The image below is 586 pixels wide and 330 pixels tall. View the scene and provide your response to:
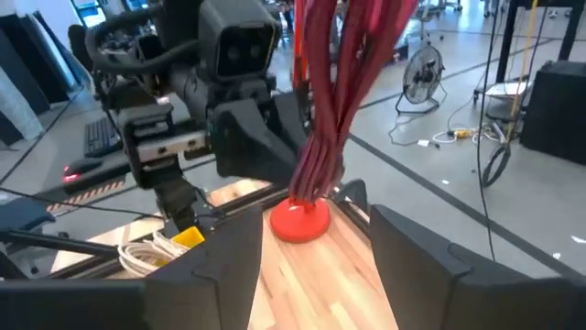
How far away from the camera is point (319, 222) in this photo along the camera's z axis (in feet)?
2.27

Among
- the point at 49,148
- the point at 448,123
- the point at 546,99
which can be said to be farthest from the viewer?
the point at 49,148

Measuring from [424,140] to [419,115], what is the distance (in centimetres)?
50.4

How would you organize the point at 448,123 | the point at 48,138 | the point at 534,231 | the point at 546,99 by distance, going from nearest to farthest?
the point at 534,231
the point at 546,99
the point at 448,123
the point at 48,138

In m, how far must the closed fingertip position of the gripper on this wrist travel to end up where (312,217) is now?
0.61

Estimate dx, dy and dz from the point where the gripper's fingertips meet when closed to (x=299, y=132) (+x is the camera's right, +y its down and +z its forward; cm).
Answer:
(-0.4, -4.3, 10.1)

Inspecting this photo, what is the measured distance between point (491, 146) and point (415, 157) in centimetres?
56.5

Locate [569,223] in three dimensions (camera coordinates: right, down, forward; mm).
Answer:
(1493, 302, 1578)

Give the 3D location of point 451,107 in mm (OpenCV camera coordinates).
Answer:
(1593, -582, 2916)

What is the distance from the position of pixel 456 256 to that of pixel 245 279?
52 mm

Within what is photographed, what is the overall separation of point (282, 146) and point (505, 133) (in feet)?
8.81

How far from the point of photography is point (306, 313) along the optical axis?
1.759 ft

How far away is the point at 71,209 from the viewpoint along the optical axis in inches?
96.86

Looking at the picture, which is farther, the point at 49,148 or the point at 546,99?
the point at 49,148

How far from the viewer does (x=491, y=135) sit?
236.8 cm

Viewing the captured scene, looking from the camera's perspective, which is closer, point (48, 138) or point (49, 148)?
point (49, 148)

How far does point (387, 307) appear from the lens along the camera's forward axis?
20.45 inches

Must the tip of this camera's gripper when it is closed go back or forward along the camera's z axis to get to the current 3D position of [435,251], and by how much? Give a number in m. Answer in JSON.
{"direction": "back", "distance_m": 0.038}

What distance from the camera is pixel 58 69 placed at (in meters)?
4.98

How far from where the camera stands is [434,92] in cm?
304.8

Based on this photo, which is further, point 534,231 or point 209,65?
point 534,231

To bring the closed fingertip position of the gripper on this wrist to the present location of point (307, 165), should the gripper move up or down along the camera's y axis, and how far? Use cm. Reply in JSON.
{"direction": "up", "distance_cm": 1.9}

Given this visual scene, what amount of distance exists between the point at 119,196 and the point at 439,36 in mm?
5423

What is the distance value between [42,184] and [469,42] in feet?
19.40

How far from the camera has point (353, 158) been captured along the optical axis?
2.49 meters

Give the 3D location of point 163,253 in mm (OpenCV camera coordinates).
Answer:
(-226, 154, 526)

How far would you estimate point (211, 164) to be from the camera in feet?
9.48
